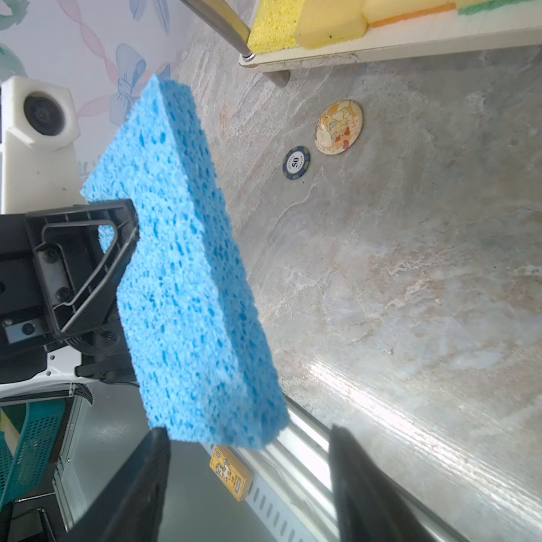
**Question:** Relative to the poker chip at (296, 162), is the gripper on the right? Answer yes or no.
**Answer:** no

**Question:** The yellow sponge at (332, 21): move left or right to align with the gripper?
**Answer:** left

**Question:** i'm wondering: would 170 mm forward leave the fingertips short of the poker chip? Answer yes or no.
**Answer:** yes

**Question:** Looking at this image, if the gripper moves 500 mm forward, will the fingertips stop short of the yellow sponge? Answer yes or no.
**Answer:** no

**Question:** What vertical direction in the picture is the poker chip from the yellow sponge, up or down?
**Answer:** down

